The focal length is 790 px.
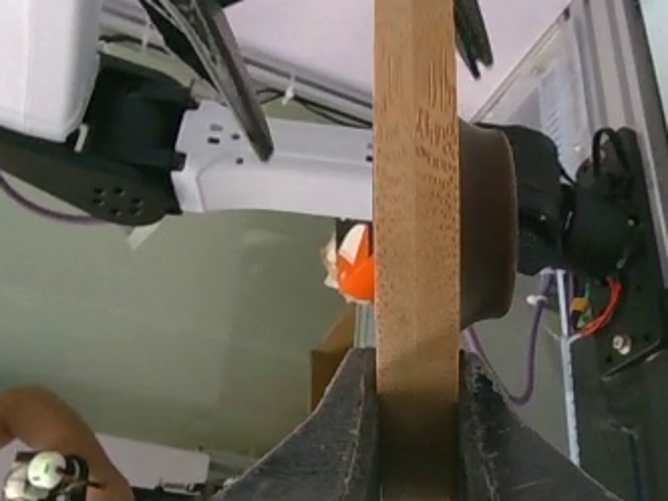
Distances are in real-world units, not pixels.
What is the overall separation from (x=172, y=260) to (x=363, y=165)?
124.5 centimetres

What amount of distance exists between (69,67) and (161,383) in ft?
5.359

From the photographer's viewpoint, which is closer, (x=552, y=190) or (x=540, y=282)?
(x=552, y=190)

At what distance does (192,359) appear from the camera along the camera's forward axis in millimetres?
1932

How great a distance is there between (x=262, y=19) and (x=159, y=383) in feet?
4.376

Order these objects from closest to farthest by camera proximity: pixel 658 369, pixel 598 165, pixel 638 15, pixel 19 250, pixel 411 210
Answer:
pixel 411 210 → pixel 658 369 → pixel 598 165 → pixel 638 15 → pixel 19 250

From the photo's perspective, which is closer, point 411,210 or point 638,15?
point 411,210

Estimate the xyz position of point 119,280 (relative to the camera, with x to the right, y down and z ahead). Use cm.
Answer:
(-45.6, 6.6, 175.8)

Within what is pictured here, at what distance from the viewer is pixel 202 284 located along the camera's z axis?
1766mm

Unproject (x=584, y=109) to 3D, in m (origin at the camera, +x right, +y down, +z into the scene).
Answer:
(0.229, -0.129, 0.703)

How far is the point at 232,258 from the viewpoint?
1716mm

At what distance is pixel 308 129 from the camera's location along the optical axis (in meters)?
0.533

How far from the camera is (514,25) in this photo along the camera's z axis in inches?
32.28

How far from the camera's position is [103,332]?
1.867m

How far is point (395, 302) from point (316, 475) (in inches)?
1.41

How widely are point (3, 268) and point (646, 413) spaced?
1.516m

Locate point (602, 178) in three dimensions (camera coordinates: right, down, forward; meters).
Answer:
(0.214, -0.058, 0.610)

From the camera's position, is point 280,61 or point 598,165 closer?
point 598,165

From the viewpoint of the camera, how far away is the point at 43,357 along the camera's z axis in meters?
1.929

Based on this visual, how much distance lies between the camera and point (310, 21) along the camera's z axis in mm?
843

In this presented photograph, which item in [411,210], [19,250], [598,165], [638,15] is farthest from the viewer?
[19,250]

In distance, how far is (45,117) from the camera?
48.1cm

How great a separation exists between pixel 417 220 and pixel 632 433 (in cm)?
46.5
